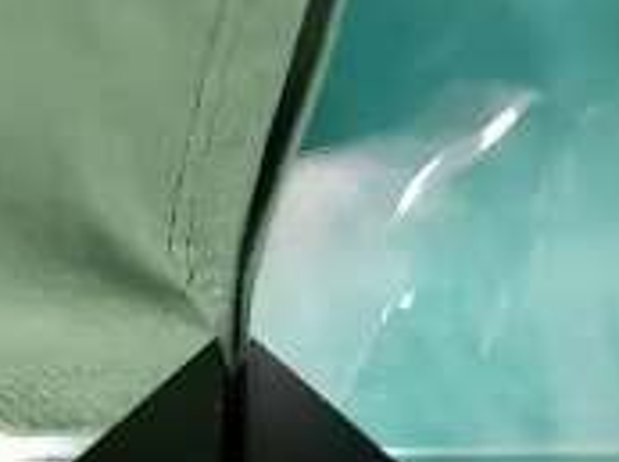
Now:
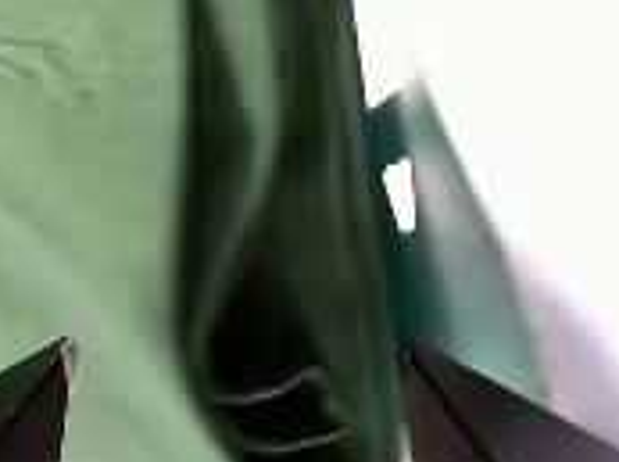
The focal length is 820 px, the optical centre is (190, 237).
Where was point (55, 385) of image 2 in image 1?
on the gripper
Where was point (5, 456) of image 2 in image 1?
on the gripper
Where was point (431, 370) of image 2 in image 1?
on the gripper
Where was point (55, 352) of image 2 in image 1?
on the gripper
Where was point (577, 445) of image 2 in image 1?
on the gripper
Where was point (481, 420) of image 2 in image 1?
on the gripper
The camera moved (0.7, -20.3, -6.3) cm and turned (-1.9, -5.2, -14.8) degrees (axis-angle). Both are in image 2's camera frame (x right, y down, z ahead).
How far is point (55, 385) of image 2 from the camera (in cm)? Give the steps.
Match in image 1: it moves with the camera, so can't triangulate
Estimated depth ≈ 15.3 cm
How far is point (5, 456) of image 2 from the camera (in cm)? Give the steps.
Match in image 1: it moves with the camera, so can't triangulate
Estimated depth ≈ 13.1 cm
